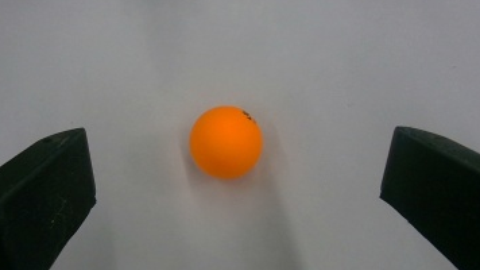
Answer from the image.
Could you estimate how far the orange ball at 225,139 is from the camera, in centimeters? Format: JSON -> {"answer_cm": 14.6}
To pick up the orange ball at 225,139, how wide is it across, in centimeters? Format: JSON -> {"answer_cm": 3.7}
